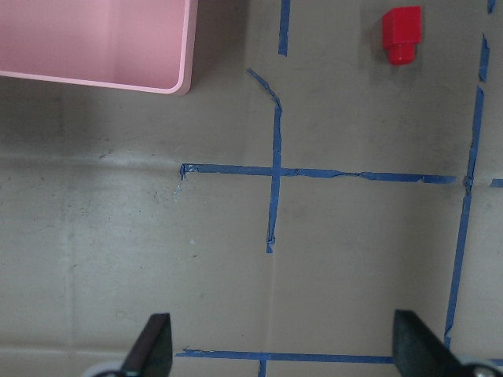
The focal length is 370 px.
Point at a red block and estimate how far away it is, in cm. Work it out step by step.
Position in the image: (402, 27)
Opposite edges: (383, 35), (420, 35)
Size in pixels = 420 - 383 = 37 px
Physical size ≈ 3.9 cm
Distance = focal length * physical size / size in pixels = 370 * 3.9 / 37 = 39.0 cm
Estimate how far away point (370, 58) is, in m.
0.424
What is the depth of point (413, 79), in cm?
42.9
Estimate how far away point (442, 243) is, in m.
0.458
